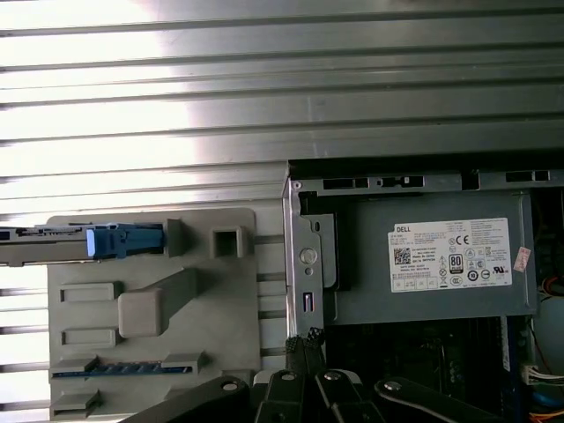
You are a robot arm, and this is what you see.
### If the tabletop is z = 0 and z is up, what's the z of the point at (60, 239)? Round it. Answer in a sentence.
Its height is 15 centimeters.

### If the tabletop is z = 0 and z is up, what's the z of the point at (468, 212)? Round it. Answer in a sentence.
It's 15 centimeters up.

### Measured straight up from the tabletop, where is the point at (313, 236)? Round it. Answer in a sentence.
It's 17 centimeters up.

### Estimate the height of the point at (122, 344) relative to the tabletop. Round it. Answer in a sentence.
It's 0 centimeters up.

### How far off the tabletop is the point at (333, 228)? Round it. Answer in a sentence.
It's 17 centimeters up.

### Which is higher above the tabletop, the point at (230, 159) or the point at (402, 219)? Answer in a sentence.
The point at (402, 219) is higher.

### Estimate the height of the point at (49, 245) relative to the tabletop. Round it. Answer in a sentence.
Its height is 15 centimeters.

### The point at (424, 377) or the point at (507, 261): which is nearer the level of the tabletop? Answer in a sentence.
It's the point at (424, 377).

